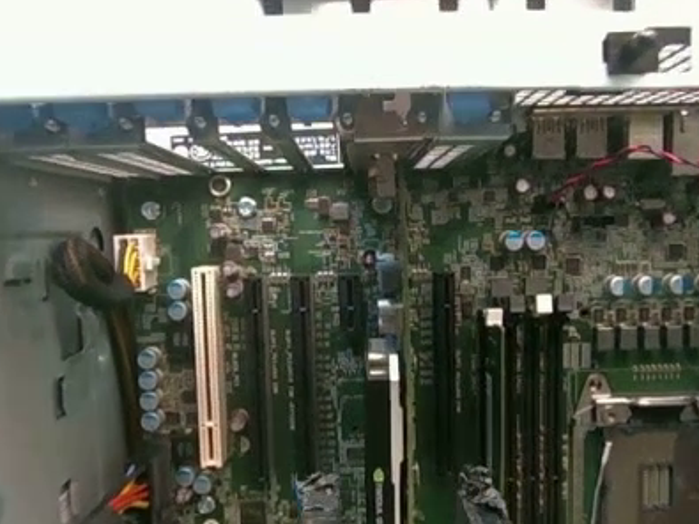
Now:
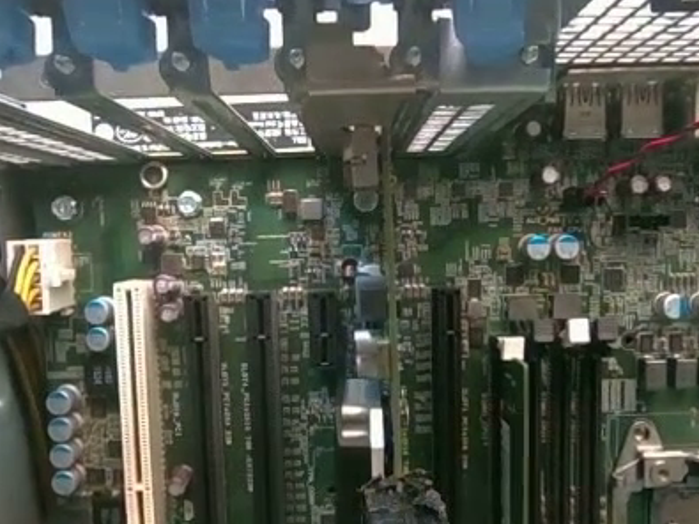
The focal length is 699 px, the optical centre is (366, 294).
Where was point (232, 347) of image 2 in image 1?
[279, 318]
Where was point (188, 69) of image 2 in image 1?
[278, 125]
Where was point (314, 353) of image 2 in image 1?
[342, 322]
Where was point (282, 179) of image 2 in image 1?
[317, 188]
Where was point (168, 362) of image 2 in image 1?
[230, 329]
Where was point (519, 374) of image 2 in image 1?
[498, 336]
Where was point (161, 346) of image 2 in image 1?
[225, 317]
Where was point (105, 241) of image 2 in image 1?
[181, 236]
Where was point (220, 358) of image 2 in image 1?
[269, 326]
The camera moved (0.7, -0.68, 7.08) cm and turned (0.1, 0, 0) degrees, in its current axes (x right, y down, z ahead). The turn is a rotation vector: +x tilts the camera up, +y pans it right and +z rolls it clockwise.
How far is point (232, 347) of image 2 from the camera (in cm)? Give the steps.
Same point in image 1: (279, 318)
Lens distortion: small
Corrected for the turn = (279, 318) rotated by (-0.1, 0, 0) degrees = (279, 319)
Parallax in x = 279 − 232 = 47 px
Pixels from centre = 279 − 366 = -87 px
Depth = (focal length × move right − pixels from centre × move ahead) ÷ parallax = (699 × 0.7 − (-87) × 7.08) ÷ 47 = (489.3 − (-615.96)) ÷ 47 = 1105.26 ÷ 47 = 23.5 cm
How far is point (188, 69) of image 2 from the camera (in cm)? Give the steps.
Same point in image 1: (278, 125)
Lens distortion: small
Corrected for the turn = (278, 125) rotated by (-0.1, 0, 0) degrees = (278, 126)
Parallax in x = 278 − 188 = 90 px
Pixels from centre = 278 − 366 = -88 px
Depth = (focal length × move right − pixels from centre × move ahead) ÷ parallax = (699 × 0.7 − (-88) × 7.08) ÷ 90 = (489.3 − (-623.04)) ÷ 90 = 1112.34 ÷ 90 = 12.4 cm
